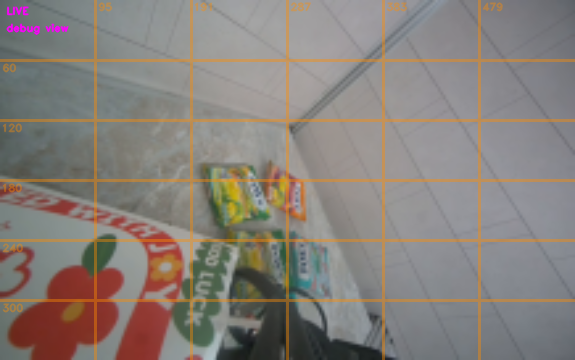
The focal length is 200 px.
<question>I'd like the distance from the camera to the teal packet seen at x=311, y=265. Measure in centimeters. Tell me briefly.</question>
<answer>Around 51.6 cm.</answer>
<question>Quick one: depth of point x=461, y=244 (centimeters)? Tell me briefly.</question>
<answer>Depth: 55.2 cm.</answer>
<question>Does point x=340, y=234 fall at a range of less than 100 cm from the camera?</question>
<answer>yes</answer>
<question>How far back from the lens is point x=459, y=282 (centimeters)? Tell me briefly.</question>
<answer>Depth: 56.1 cm.</answer>
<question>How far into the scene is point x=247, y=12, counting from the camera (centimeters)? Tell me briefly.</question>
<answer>The camera is 40.4 cm from point x=247, y=12.</answer>
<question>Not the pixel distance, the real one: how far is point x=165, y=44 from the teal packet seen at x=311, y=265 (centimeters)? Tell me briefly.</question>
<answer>roughly 55.6 cm</answer>
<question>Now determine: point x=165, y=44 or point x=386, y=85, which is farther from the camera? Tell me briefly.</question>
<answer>It would be point x=386, y=85.</answer>
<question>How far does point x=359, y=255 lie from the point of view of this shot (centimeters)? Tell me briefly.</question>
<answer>Roughly 73.3 cm from the viewpoint.</answer>
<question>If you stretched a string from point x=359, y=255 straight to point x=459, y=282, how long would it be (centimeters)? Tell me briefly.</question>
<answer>Just about 27.3 cm.</answer>
